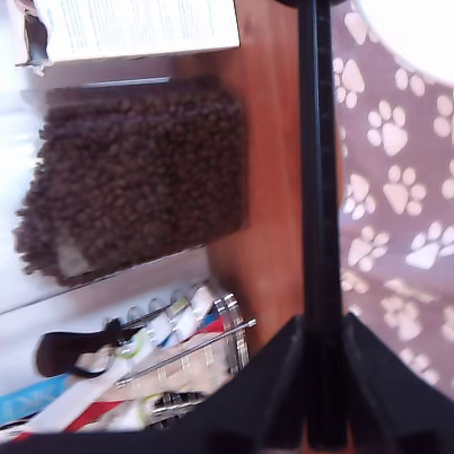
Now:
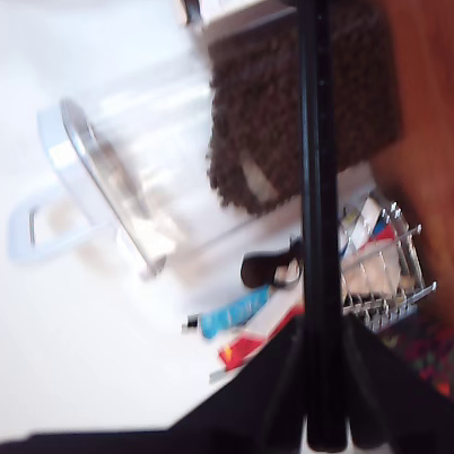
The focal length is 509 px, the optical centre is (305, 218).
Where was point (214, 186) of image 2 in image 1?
[18, 248]
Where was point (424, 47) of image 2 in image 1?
[279, 140]
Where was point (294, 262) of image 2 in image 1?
[105, 350]
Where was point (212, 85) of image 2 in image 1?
[43, 131]
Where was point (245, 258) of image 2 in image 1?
[45, 336]
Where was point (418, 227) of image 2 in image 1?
[251, 322]
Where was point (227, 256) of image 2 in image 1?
[18, 336]
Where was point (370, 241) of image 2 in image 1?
[198, 332]
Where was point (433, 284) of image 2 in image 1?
hidden
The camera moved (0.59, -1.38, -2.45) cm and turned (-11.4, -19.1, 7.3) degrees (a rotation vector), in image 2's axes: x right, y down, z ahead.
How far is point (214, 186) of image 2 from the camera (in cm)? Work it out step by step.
Same point in image 1: (18, 248)
Lens distortion: small
With the camera's turn undone = (18, 248) rotated by (11.4, 19.1, -7.3) degrees = (211, 170)
Parallax in y = 170 - 186 = -16 px
Pixels from centre = 170 - 218 = -48 px
Depth = (focal length * move down - pixels from centre * move ahead) / parallax = (509 * (-1.38) - (-48) * (-2.45)) / (-16) = (-702.42 - 117.6) / (-16) = -820.02 / (-16) = 51.3 cm
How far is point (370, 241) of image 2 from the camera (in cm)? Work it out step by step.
Same point in image 1: (198, 332)
Lens distortion: small
With the camera's turn undone = (198, 332) rotated by (11.4, 19.1, -7.3) degrees = (379, 229)
Parallax in y = 229 - 241 = -12 px
Pixels from centre = 229 - 218 = 11 px
Depth = (focal length * move down - pixels from centre * move ahead) / parallax = (509 * (-1.38) - 11 * (-2.45)) / (-12) = (-702.42 - (-26.95)) / (-12) = -675.47 / (-12) = 56.3 cm
